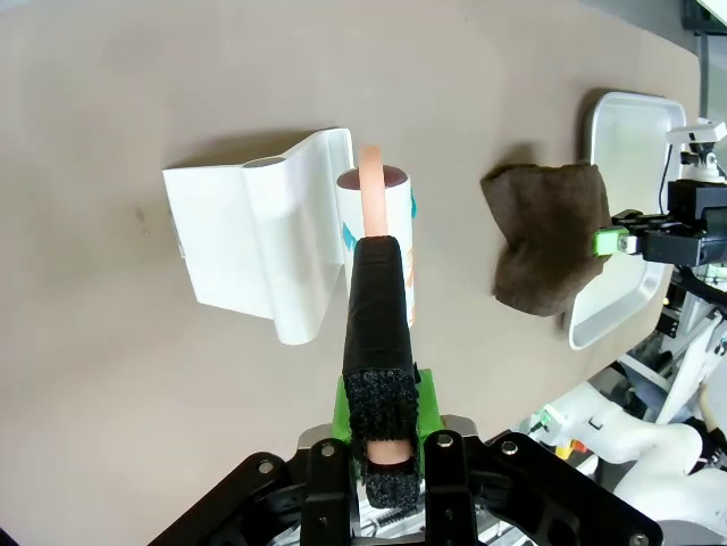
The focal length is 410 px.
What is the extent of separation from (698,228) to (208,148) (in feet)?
1.35

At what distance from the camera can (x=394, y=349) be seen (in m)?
0.12

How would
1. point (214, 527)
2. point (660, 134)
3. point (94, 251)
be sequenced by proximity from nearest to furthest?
1. point (214, 527)
2. point (94, 251)
3. point (660, 134)

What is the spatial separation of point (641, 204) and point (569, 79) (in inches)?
11.20

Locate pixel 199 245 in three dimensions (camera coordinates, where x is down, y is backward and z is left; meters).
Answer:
(-0.033, -0.261, 0.117)

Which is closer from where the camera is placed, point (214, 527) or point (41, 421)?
point (214, 527)

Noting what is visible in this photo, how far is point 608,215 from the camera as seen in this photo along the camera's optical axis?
1.088 feet

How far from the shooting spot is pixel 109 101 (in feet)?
0.68

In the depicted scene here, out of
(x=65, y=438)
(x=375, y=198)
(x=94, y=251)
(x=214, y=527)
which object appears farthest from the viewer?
(x=65, y=438)

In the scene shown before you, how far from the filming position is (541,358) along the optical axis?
563 mm

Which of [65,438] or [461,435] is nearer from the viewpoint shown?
[461,435]

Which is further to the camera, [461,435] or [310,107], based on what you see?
[310,107]

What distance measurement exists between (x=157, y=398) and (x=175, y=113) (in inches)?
8.99

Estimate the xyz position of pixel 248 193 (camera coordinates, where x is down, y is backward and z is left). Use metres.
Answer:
(-0.051, -0.200, 0.063)

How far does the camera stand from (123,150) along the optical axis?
0.23m

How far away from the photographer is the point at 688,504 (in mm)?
566

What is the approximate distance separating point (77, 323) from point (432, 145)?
1.055ft

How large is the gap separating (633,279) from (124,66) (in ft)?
2.48

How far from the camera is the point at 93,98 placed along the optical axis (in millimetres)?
201

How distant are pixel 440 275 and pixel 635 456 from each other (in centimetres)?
68.8

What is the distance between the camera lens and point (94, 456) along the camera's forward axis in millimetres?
298

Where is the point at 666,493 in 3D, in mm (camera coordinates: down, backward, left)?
(388, -588, -576)

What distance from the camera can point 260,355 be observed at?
342 millimetres
